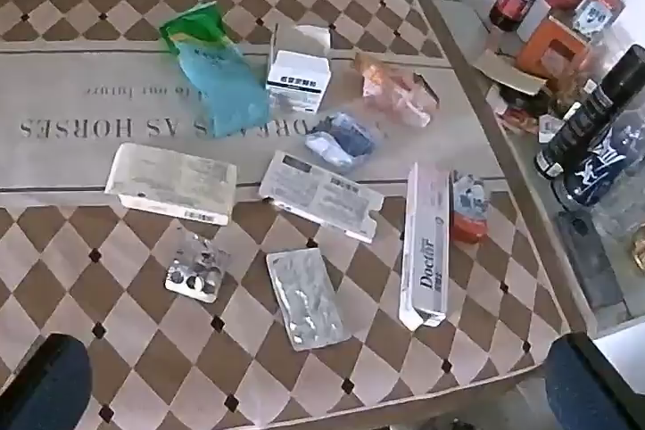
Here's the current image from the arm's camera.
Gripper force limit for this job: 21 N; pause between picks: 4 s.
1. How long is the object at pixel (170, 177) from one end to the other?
149 mm
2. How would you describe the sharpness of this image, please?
Somewhat soft and slightly blurry
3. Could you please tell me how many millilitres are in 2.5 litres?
2,500 millilitres
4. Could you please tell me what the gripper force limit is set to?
The gripper force limit is set to 21 N.
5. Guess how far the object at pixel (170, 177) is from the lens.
618 mm
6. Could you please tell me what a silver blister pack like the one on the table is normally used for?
It is normally used to hold and protect individual pills or tablets until they are needed.
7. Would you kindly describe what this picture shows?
Small boxes, blister packs and crumpled plastic packets are spread over a table with a brown and beige diamond-patterned cover, with dark gripper fingers at the lower corners and more items on a surface to the right.
